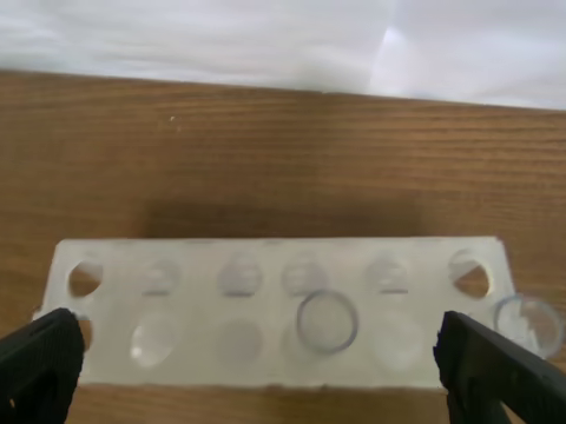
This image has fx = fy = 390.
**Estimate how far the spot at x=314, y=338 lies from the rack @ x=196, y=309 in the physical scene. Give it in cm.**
around 4.6 cm

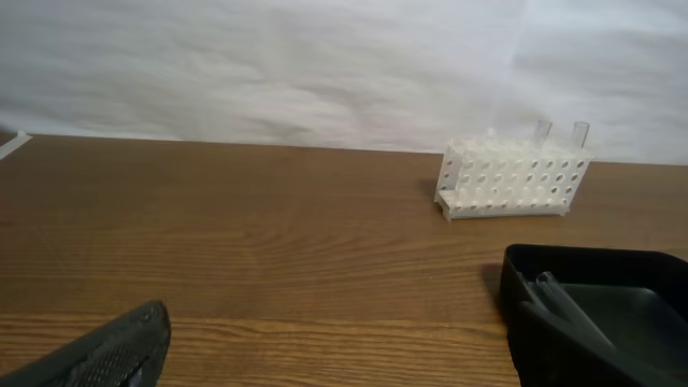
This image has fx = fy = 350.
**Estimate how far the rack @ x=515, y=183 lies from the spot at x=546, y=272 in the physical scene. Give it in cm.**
around 13.2 cm

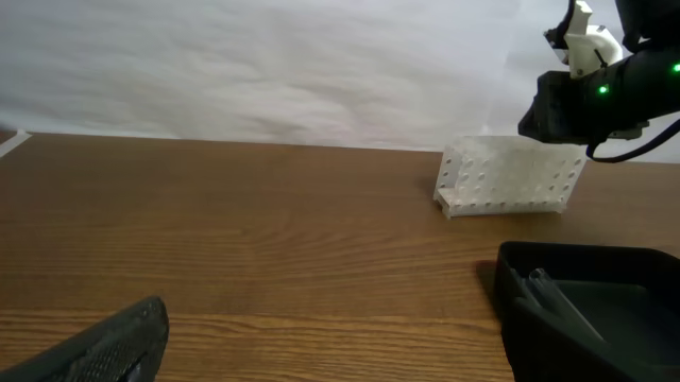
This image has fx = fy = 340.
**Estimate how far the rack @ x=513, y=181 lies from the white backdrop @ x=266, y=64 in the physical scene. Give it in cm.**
around 41.6 cm

